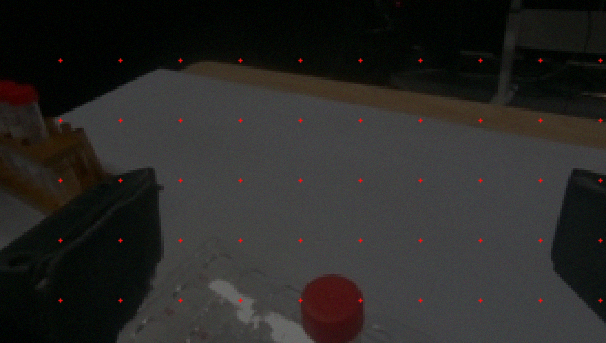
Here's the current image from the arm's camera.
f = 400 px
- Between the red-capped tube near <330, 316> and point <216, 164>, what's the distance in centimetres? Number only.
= 33.9
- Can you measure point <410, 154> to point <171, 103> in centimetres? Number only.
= 36.8
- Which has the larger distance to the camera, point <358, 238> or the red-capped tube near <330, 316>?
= point <358, 238>
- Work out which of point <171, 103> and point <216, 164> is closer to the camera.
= point <216, 164>
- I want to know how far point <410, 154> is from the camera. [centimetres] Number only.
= 41.3
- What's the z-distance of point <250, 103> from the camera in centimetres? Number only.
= 56.1
